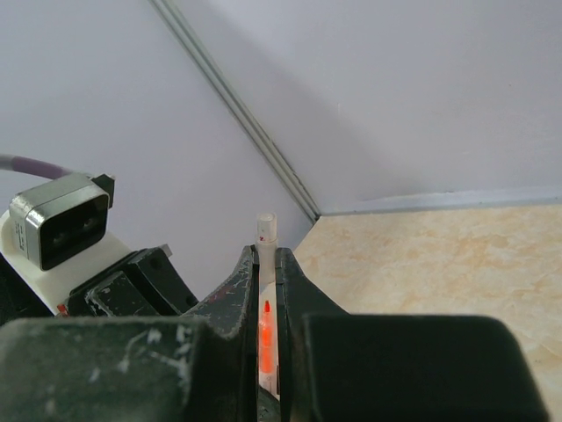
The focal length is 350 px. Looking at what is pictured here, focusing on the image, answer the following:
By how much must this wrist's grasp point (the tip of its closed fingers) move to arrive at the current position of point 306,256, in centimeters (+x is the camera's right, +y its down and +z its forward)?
(6.4, 8.1, 67.3)

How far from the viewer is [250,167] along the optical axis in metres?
0.89

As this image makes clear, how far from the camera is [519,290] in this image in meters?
0.45

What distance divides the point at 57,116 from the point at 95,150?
0.286 feet

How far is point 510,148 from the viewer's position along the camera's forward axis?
1.785 feet

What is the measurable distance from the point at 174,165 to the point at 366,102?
432 millimetres

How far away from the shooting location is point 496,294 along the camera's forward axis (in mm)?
460

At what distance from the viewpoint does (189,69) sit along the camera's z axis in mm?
803

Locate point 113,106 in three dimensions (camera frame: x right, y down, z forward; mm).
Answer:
(-344, -220, 703)

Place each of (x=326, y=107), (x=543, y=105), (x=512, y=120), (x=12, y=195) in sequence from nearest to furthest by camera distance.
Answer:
(x=543, y=105) → (x=512, y=120) → (x=12, y=195) → (x=326, y=107)

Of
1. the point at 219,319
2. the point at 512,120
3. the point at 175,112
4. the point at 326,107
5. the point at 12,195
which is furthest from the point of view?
the point at 175,112

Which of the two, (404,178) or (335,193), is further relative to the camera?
(335,193)

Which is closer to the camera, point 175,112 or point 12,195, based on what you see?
point 12,195

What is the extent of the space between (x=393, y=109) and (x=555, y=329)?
41.6 cm

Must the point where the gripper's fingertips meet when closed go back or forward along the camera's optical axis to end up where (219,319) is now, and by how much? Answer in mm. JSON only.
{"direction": "back", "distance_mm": 69}

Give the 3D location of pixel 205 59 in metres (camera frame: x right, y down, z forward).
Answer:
(-0.181, -0.368, 0.816)

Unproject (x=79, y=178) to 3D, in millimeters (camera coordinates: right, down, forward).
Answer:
(-115, -20, 194)

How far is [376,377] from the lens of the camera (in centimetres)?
3.2

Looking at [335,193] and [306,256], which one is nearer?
[306,256]

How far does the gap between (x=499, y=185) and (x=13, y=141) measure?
0.86m

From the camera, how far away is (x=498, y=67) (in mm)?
479

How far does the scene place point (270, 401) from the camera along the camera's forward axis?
0.580ft

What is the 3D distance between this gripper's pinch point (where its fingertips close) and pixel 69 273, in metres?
0.14

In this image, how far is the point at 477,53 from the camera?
1.585ft

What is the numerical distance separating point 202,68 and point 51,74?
31.5 cm

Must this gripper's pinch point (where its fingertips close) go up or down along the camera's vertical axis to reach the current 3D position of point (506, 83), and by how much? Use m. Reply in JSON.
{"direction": "up", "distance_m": 0.207}

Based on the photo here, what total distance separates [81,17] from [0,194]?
378mm
